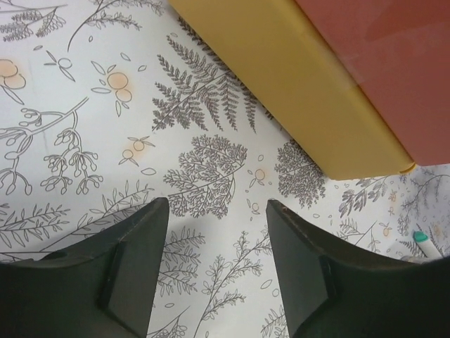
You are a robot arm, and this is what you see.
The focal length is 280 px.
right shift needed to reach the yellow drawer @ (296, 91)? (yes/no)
yes
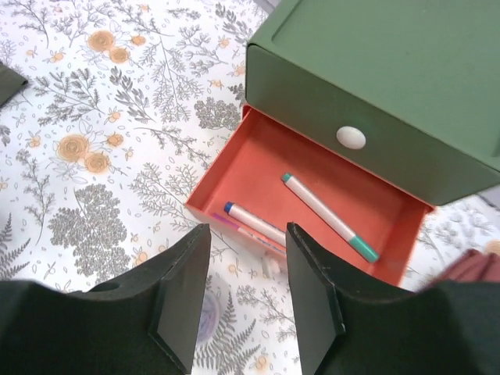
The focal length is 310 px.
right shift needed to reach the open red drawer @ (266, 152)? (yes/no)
yes
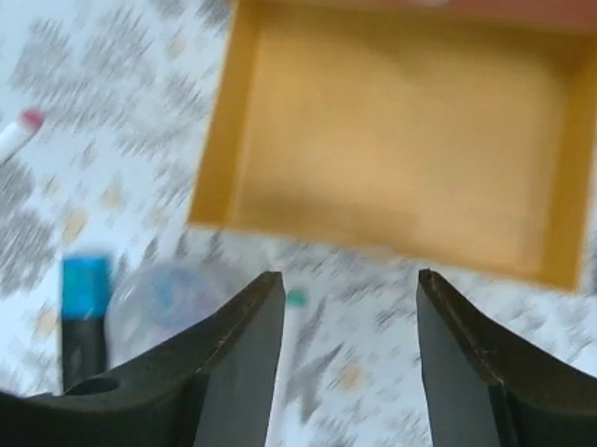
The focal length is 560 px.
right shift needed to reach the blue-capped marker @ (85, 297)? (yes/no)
no
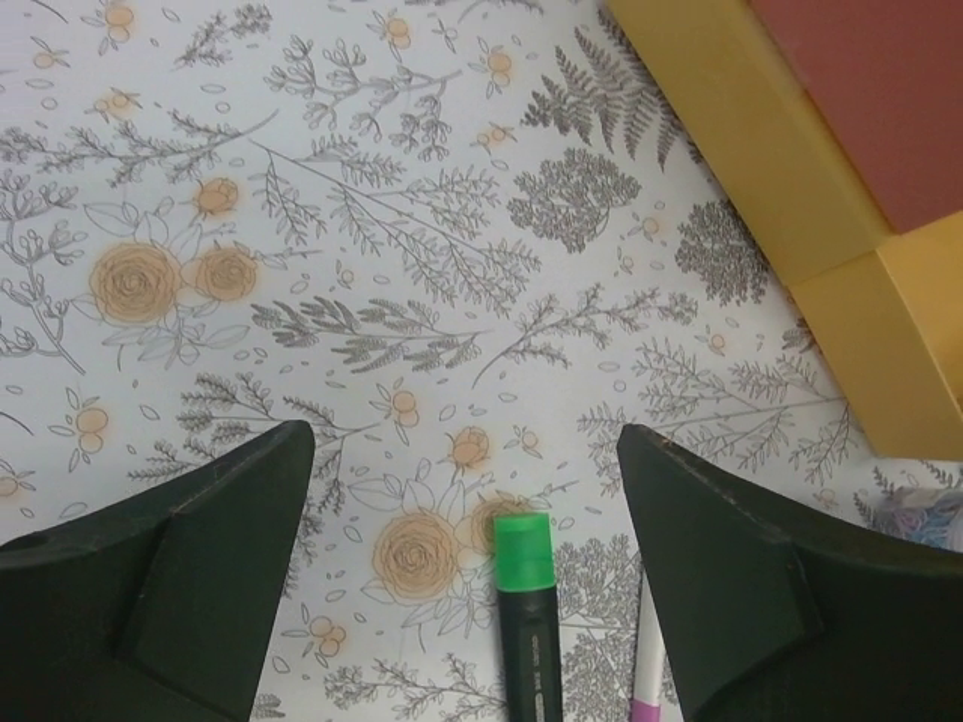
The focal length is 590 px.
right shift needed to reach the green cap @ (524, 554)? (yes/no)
yes
